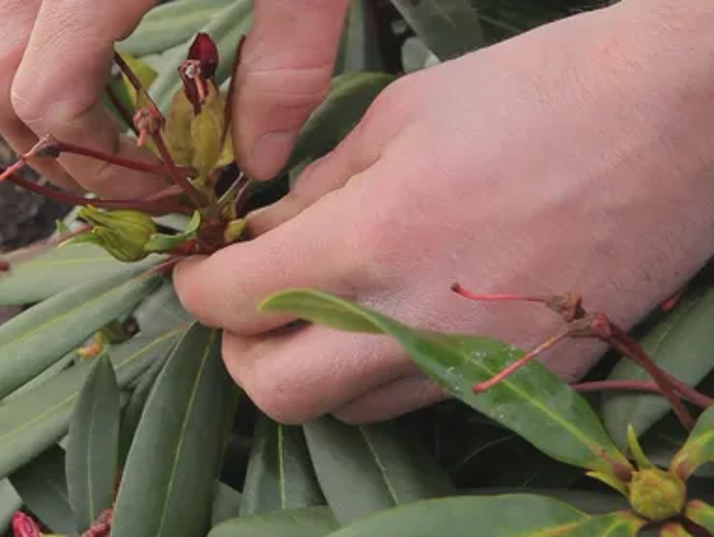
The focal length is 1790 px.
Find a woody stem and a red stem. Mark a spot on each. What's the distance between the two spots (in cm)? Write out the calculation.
Woody stem: pixel (651, 369), depth: about 44.7 cm
Red stem: pixel (111, 159), depth: about 50.3 cm
Offset across the image: about 15.0 cm
Depth offset = 50.3 - 44.7 = 5.6 cm
Straight-line distance = sqrt(offset across the image^2 + depth offset^2) = sqrt(15.0^2 + 5.6^2) = 16.0 cm
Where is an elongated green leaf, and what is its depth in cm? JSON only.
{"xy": [475, 365], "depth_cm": 43.7}
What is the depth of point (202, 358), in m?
0.580
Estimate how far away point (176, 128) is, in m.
0.536
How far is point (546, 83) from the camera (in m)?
0.481
